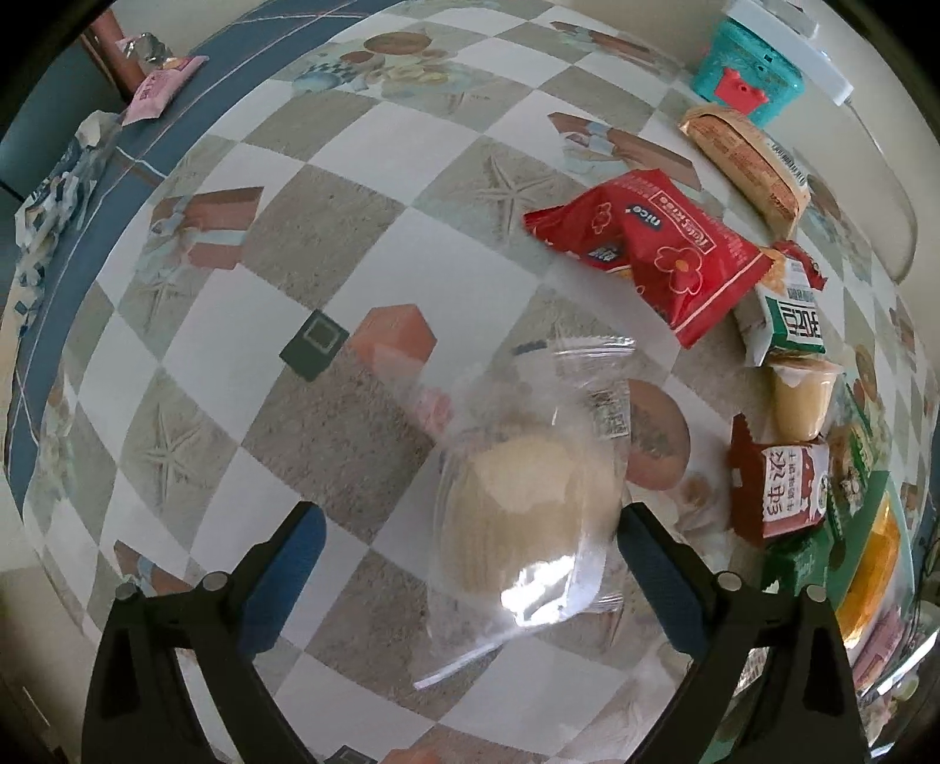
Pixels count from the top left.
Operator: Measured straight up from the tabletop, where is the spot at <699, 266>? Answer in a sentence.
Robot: Measured up from the tabletop, the spot at <699, 266> is at 4.4 centimeters.
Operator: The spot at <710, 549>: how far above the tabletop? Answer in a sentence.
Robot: The spot at <710, 549> is 0.0 centimeters above the tabletop.
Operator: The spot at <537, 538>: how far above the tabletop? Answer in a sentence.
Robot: Measured up from the tabletop, the spot at <537, 538> is at 3.1 centimeters.
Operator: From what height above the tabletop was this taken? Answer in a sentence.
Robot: The lens's height over the tabletop is 12.9 centimeters.
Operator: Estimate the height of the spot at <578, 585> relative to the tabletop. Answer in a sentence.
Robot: Measured up from the tabletop, the spot at <578, 585> is at 2.4 centimeters.
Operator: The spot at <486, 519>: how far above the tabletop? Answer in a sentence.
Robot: Relative to the tabletop, the height of the spot at <486, 519> is 3.0 centimeters.
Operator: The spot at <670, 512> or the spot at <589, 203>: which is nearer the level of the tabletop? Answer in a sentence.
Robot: The one that's lower is the spot at <670, 512>.
